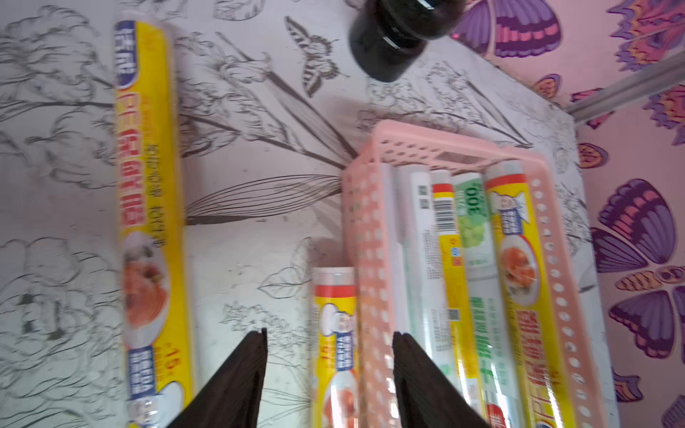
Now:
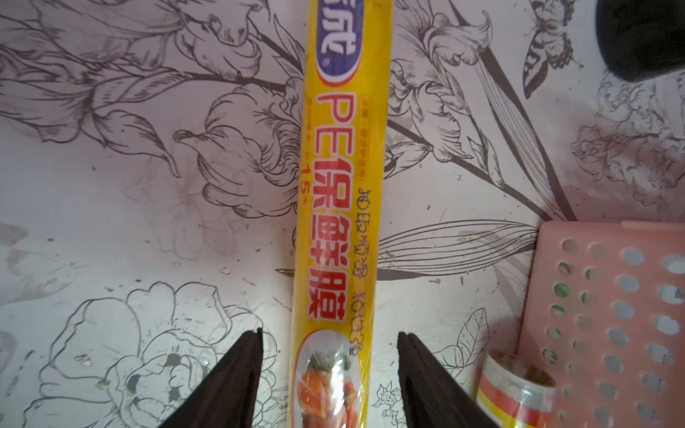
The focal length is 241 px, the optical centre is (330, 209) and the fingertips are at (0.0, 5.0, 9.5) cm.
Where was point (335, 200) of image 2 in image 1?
[129, 152]
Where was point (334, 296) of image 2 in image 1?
[134, 209]
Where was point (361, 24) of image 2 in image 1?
[137, 57]
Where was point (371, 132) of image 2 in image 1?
[152, 112]
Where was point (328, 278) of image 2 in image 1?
[129, 198]
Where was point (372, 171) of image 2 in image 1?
[157, 134]
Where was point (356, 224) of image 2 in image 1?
[147, 164]
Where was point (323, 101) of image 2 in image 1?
[118, 99]
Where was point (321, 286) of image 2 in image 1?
[125, 205]
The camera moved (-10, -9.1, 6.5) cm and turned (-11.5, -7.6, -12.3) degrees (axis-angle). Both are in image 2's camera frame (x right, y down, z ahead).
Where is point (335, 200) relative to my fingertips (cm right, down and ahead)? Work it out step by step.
In image 1: (129, 152)
Lens distortion: small
Without the rotation = (129, 152) rotated by (11.5, 7.6, 12.3) degrees = (185, 67)
Disparity in x = 185 - 335 = -150 px
Pixels from centre = 185 - 330 = -145 px
Depth = (focal length * move right - pixels from centre * move ahead) / disparity = (241 * (-10) - (-145) * 6.5) / (-150) = (-2410 - (-942.5)) / (-150) = -1467.5 / (-150) = 9.8 cm
Right of the camera = (x - centre x) * depth / focal length = (335 - 330) * 9.8 / 241 = 0.2 cm
Down from the camera = (y - centre y) * depth / focal length = (200 - 209) * 9.8 / 241 = -0.4 cm
From the fingertips = (right, down, depth) - fingertips = (0.2, -0.4, 9.8) - (0.0, 5.0, 9.5) = (0.2, -5.4, 0.3) cm
Would the fingertips close on that exact spot? no
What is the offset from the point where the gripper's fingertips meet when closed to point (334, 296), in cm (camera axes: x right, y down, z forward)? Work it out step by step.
In image 1: (134, 209)
Lens distortion: small
Without the rotation = (134, 209) rotated by (11.5, 7.6, 12.3) degrees = (185, 126)
Disparity in y = 126 - 296 = -170 px
Pixels from centre = 126 - 209 = -83 px
Depth = (focal length * move down - pixels from centre * move ahead) / disparity = (241 * (-9.1) - (-83) * 6.5) / (-170) = (-2193.1 - (-539.5)) / (-170) = -1653.6 / (-170) = 9.7 cm
Right of the camera ≈ 0.1 cm
Down from the camera ≈ 3.3 cm
From the fingertips = (right, down, depth) - fingertips = (0.1, 3.3, 9.7) - (0.0, 5.0, 9.5) = (0.1, -1.7, 0.2) cm
Would the fingertips close on that exact spot? maybe
